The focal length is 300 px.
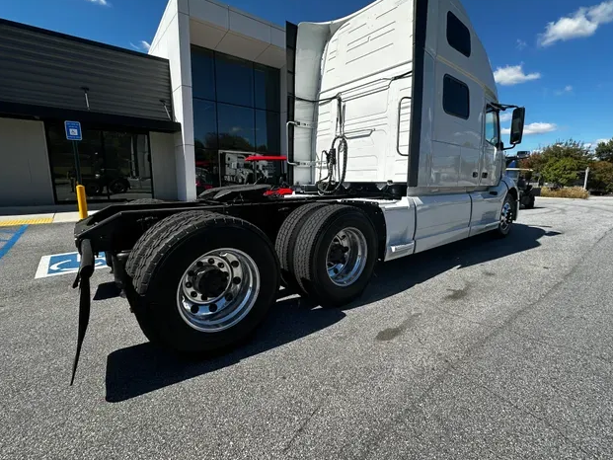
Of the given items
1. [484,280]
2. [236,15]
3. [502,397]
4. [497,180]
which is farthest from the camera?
[236,15]

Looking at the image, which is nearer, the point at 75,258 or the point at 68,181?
the point at 75,258

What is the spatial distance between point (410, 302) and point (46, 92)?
1246 cm

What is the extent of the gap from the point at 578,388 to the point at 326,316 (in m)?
1.88

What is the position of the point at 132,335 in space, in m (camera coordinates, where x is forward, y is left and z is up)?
(2.61, 1.47, -0.89)

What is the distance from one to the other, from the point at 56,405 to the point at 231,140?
14217mm

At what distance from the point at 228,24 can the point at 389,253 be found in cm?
1280

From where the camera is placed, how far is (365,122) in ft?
14.7

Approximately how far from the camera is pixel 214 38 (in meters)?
12.8

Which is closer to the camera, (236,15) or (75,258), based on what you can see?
(75,258)

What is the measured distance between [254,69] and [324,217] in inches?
583

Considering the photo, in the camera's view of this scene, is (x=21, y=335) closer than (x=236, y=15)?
Yes

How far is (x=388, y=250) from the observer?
145 inches

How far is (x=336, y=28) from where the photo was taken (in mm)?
4911

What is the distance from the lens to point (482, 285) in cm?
381

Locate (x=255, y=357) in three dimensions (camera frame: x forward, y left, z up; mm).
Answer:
(2291, 381, -954)

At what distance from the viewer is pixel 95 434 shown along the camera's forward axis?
1.60 metres

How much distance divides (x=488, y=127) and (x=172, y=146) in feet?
39.1

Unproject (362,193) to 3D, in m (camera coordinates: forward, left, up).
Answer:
(4.50, -0.85, 0.54)

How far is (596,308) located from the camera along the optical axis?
3.13 m

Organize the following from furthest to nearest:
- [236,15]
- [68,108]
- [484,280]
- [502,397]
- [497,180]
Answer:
[236,15]
[68,108]
[497,180]
[484,280]
[502,397]

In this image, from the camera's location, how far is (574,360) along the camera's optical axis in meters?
2.21

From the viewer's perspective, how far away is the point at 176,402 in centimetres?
184
